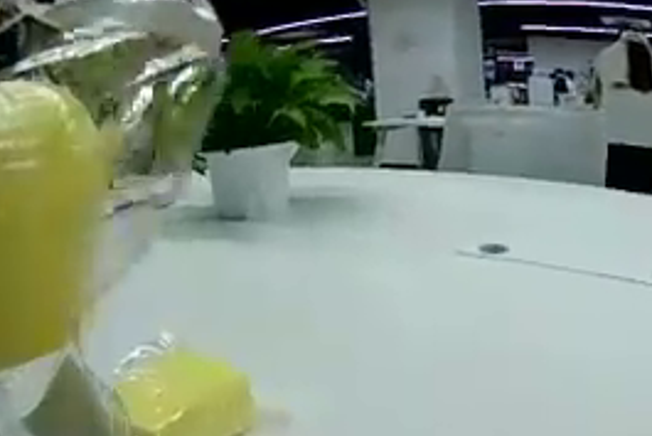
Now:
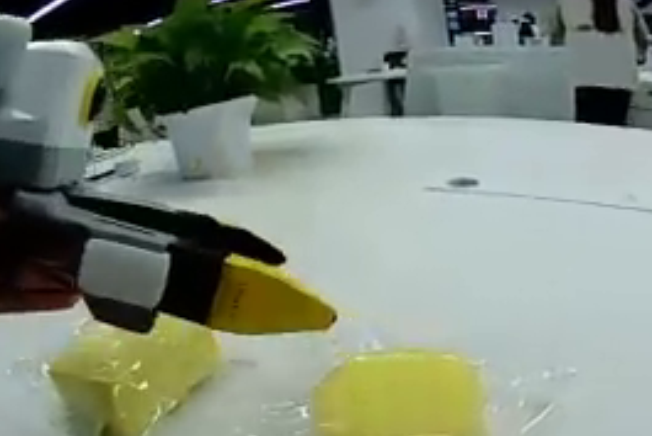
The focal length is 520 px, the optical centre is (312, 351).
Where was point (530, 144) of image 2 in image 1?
[559, 209]
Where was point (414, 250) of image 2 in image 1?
[442, 315]
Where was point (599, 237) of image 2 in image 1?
[619, 313]
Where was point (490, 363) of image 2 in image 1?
[507, 435]
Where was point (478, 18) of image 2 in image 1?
[515, 69]
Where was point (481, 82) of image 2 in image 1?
[514, 136]
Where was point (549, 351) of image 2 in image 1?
[563, 426]
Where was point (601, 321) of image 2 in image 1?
[614, 399]
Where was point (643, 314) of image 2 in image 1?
out of view
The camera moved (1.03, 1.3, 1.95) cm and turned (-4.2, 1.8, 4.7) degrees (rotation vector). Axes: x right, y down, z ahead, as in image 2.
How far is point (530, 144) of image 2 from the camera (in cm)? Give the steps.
Same point in image 1: (559, 209)
Lens distortion: too large to triangulate
Estimated depth ≈ 75.9 cm
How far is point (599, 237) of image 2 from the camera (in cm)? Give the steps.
Same point in image 1: (619, 313)
Lens distortion: too large to triangulate
Estimated depth ≈ 42.1 cm
